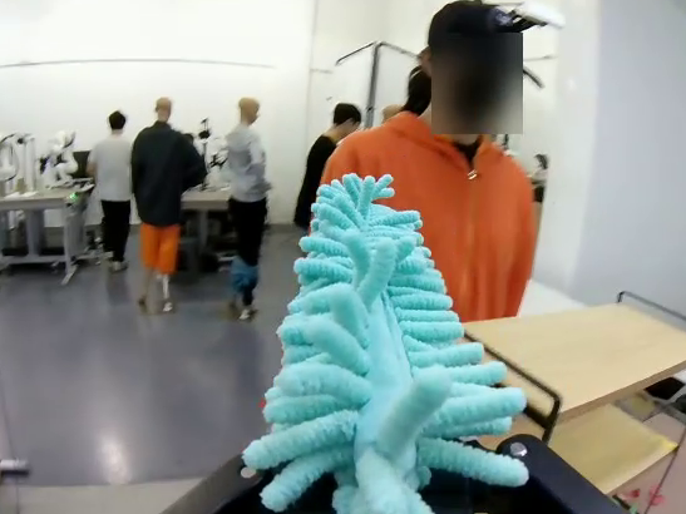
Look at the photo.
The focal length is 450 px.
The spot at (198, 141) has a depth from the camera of 15.5 feet.
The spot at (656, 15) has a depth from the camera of 5.9 feet.
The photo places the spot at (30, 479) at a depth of 4.9 feet.
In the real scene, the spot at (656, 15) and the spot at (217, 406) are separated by 10.6 feet, point to point.
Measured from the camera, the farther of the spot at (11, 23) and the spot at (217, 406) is the spot at (11, 23).
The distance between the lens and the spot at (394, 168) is 2.5 feet.
